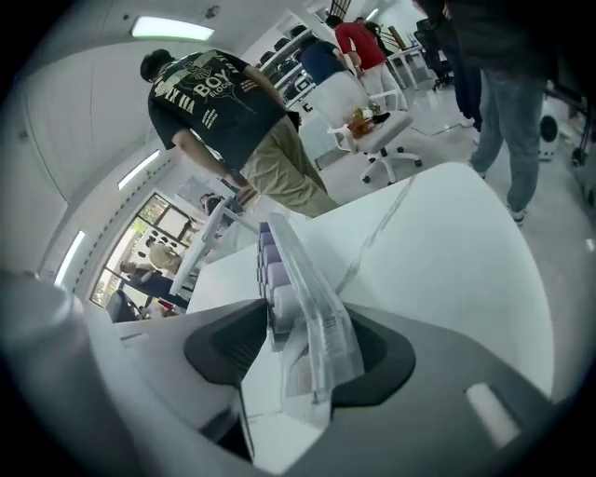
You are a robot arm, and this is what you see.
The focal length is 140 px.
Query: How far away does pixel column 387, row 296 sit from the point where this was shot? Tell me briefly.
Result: That's 8.6 centimeters.
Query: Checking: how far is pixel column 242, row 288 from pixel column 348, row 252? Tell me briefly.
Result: Close to 18.8 centimeters.
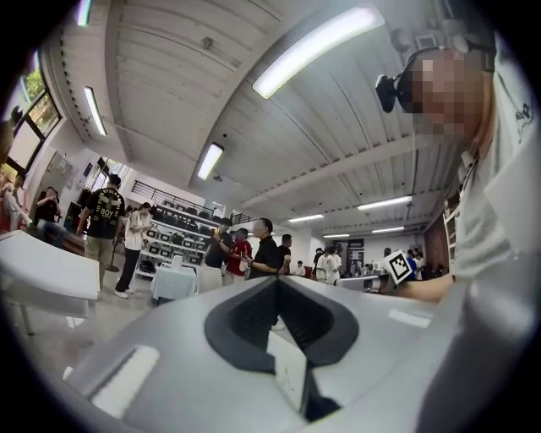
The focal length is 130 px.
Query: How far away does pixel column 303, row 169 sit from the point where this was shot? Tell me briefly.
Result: That's 239.2 centimeters.
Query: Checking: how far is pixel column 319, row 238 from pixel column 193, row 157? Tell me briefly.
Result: Close to 524.2 centimeters.
